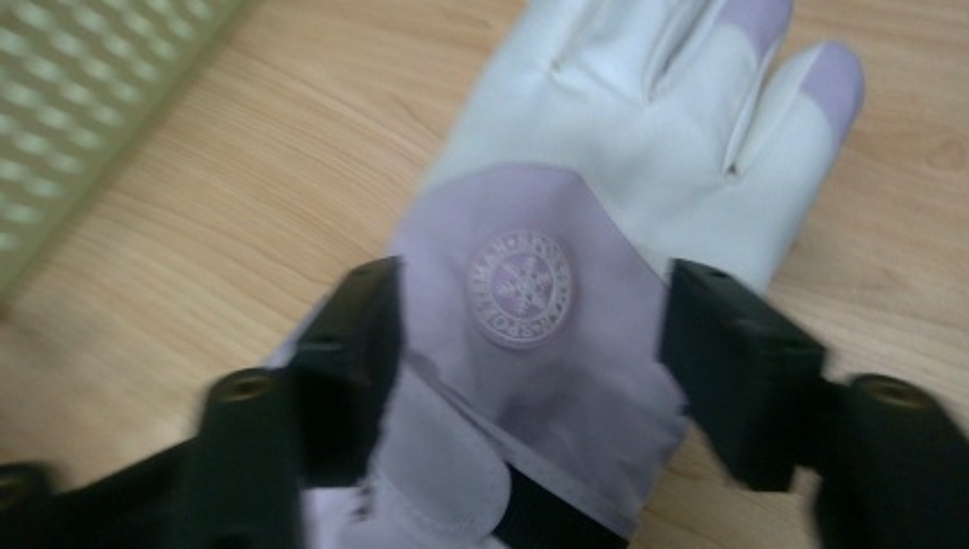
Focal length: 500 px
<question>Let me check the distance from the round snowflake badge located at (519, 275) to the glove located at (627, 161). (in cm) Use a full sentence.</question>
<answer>The 3D distance between the round snowflake badge located at (519, 275) and the glove located at (627, 161) comes to 3.9 centimeters.</answer>
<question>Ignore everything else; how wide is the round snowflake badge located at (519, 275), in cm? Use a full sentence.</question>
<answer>Measured across, the round snowflake badge located at (519, 275) comes to 2.2 centimeters.</answer>
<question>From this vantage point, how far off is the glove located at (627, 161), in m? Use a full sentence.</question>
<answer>The camera sees the glove located at (627, 161) at a depth of 0.114 meters.</answer>
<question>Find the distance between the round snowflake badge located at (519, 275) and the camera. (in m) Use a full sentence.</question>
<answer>In camera coordinates, the round snowflake badge located at (519, 275) has a depth of 0.101 meters.</answer>
